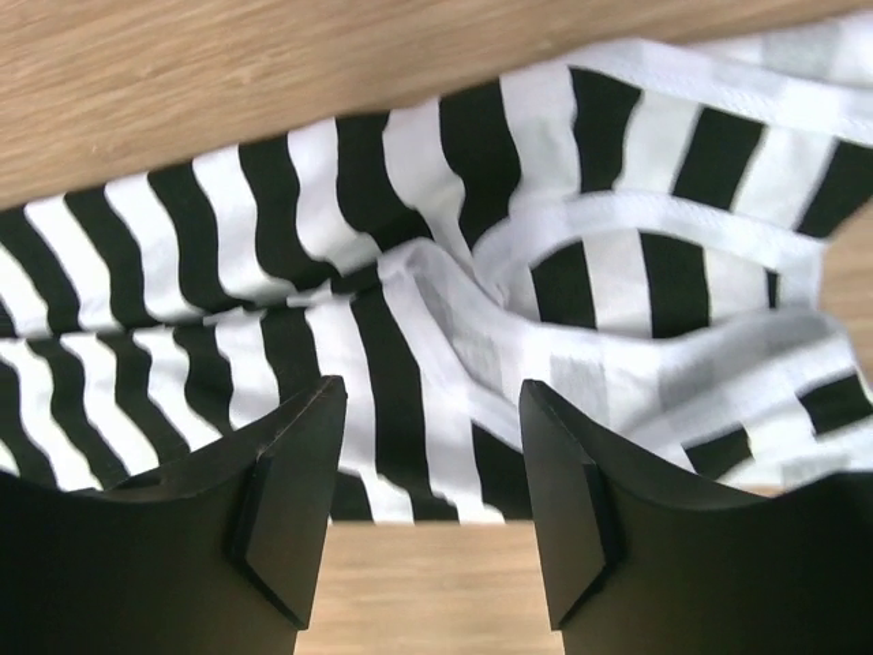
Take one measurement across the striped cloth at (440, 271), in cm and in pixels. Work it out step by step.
Actual size ≈ 16.3 cm
Opposite edges: (416, 107), (478, 522)
Apparent size = √((478 - 416)² + (522 - 107)²) = 420 px
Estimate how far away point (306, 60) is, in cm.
18.0
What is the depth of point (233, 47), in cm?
18.2
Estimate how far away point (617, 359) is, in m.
0.20
